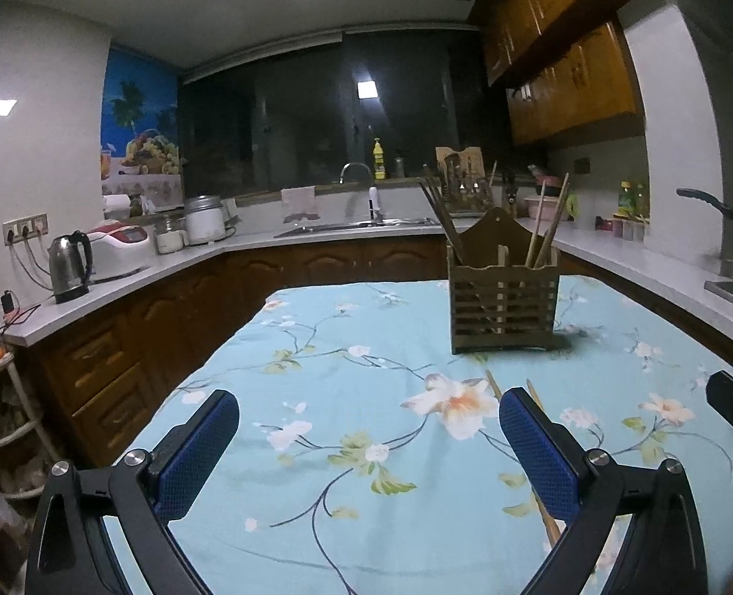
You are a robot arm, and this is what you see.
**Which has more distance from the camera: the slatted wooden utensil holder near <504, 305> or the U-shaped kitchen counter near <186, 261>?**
Farther: the U-shaped kitchen counter

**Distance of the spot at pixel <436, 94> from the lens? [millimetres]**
The depth is 1806 millimetres.

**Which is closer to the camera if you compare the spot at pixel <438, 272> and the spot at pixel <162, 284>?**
The closer one is the spot at pixel <162, 284>.

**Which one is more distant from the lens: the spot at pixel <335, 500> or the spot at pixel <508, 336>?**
The spot at pixel <508, 336> is farther.

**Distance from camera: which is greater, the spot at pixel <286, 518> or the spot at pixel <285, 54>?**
It would be the spot at pixel <285, 54>.

